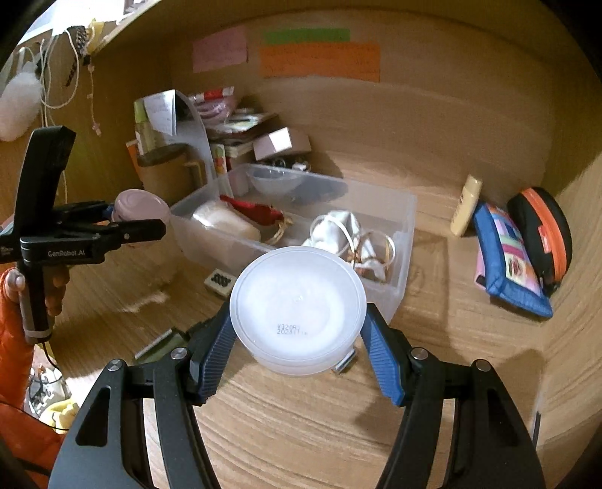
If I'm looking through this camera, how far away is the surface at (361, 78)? The depth is 27.6cm.
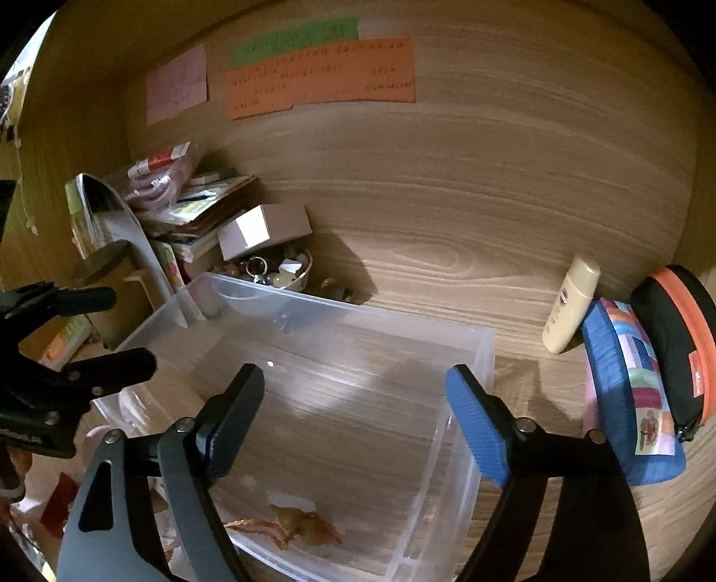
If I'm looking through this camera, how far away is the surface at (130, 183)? The depth is 23.5cm.
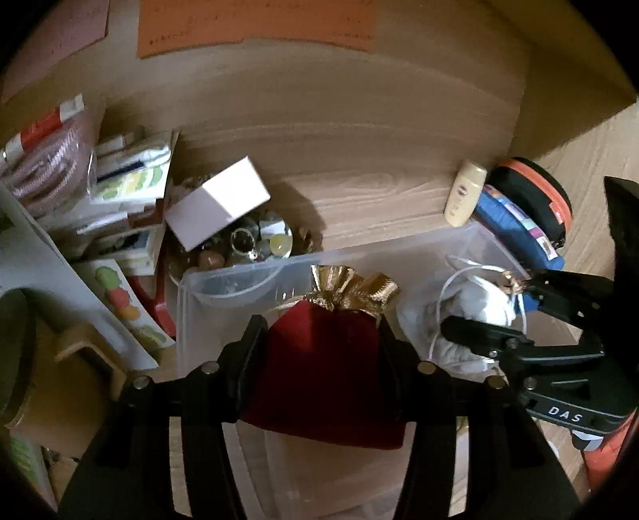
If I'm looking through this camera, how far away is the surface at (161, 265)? The depth is 15.5cm.
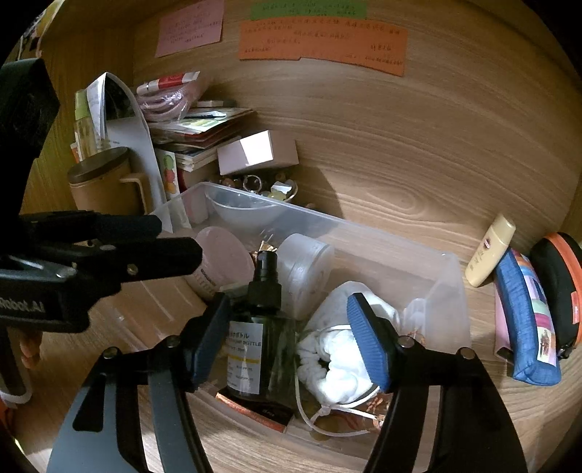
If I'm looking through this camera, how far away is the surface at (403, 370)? The depth is 6.3cm.
